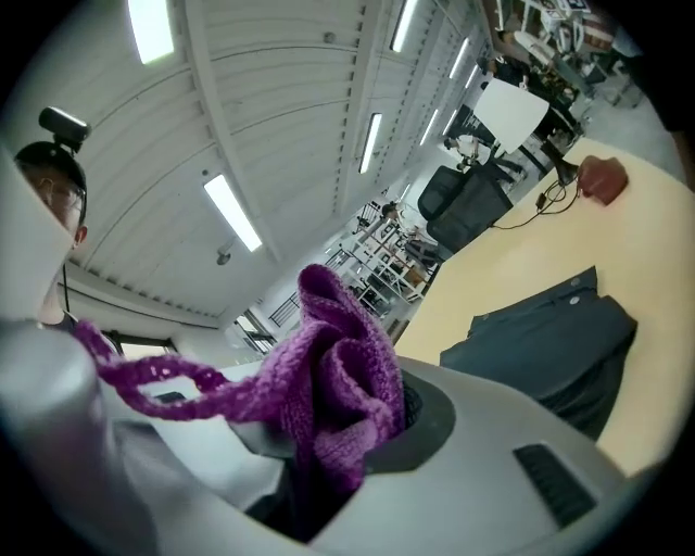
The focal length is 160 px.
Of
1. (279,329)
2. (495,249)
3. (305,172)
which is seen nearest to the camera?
(495,249)

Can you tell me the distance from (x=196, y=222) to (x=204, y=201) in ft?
0.918

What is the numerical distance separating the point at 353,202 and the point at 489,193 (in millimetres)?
3707

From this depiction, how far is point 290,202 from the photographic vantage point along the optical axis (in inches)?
102.29

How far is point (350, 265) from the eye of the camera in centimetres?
399.7

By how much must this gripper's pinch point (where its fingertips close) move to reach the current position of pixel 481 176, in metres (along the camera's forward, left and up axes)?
(0.493, -0.683, 0.530)

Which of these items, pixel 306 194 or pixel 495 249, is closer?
pixel 495 249

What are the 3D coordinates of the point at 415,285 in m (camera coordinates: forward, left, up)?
(3.353, -1.519, -0.260)

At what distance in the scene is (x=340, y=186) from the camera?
10.732 feet

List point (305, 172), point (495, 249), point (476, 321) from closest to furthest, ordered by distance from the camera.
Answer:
1. point (476, 321)
2. point (495, 249)
3. point (305, 172)

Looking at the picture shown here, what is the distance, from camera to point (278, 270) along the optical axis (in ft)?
11.236

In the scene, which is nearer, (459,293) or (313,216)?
(459,293)

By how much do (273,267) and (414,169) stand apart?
4746 millimetres

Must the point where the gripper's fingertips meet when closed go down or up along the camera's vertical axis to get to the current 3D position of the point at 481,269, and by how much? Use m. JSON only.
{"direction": "up", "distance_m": 0.065}

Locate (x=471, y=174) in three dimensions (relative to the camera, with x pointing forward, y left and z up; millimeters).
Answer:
(630, -642, 498)

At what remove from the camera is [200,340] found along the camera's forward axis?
1.991 meters

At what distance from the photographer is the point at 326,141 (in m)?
2.190

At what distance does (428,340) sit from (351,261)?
11.515 ft

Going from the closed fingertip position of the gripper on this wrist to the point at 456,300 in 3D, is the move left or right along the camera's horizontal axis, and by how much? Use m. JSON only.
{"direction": "right", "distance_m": 0.427}

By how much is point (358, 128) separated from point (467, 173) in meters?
2.438

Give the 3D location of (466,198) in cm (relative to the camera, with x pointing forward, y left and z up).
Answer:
(71.6, -65.2, 40.1)

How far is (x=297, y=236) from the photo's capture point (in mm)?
3408

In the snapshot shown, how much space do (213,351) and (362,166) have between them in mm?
4180

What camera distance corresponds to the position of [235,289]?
9.529 ft

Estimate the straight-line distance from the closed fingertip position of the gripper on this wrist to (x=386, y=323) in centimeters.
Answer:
361.8

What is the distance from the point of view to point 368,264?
12.253ft

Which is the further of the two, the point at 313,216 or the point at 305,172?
the point at 313,216
